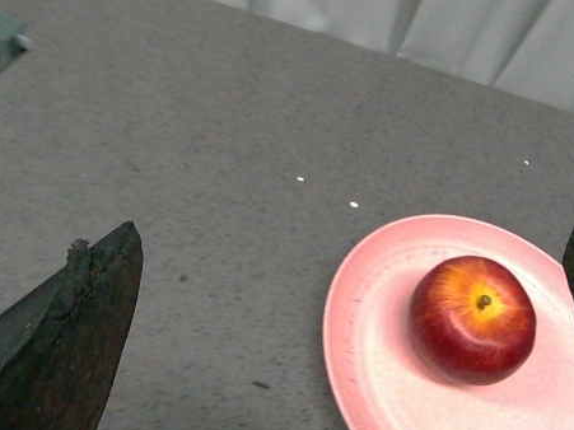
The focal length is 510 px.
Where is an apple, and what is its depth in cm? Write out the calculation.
Pixel: (471, 318)
Endpoints: (429, 355), (518, 281)
Size in the image = √((518 - 429)² + (355 - 281)²) = 116 px
Real size ≈ 7.5 cm
Distance = focal length · real size / size in the image = 510 · 7.5 / 116 = 33.0 cm
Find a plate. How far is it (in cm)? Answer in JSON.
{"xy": [373, 373], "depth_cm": 34.4}
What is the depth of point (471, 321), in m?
0.311
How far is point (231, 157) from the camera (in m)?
0.475
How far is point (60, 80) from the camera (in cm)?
51.0
